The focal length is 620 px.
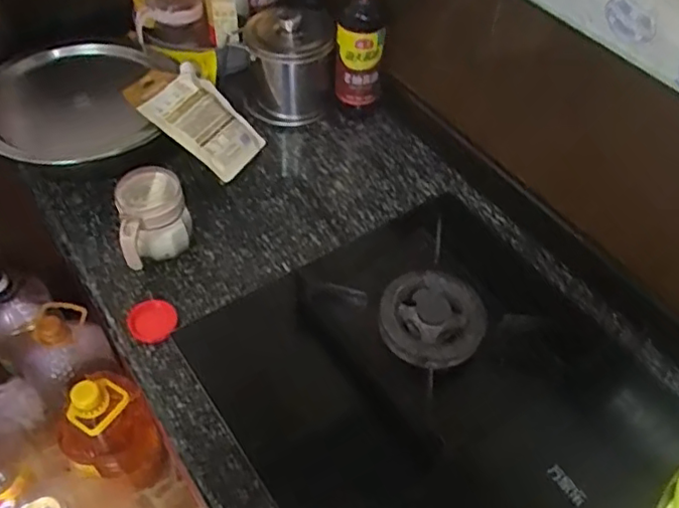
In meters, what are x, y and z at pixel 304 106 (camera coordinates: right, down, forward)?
(-0.057, -0.242, 1.023)

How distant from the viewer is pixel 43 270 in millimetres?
1387

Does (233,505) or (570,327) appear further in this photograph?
(570,327)

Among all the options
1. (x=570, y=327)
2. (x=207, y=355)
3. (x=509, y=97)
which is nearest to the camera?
(x=570, y=327)

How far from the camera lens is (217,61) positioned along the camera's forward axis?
3.366 ft

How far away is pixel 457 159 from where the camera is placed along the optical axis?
40.18 inches

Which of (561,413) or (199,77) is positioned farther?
(199,77)

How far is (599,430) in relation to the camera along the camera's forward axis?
2.193 feet

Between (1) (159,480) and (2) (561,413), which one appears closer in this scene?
(2) (561,413)

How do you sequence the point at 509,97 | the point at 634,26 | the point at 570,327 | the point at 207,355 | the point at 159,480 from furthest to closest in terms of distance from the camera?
the point at 159,480
the point at 509,97
the point at 207,355
the point at 570,327
the point at 634,26

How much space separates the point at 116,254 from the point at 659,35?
2.218 ft

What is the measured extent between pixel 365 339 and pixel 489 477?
25.6 cm

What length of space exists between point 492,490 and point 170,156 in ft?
2.022

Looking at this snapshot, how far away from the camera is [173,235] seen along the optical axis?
81.3 centimetres

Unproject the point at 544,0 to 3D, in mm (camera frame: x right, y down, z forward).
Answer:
(242, -299, 737)

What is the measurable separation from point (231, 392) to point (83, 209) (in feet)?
1.088

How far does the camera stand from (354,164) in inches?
38.49

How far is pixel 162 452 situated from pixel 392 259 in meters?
0.794

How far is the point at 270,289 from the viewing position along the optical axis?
782mm

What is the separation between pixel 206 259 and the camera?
838 mm

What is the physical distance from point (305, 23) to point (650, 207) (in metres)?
0.571

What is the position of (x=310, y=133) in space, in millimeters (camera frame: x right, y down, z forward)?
(-47, -196, 1016)

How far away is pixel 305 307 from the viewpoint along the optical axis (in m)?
0.806
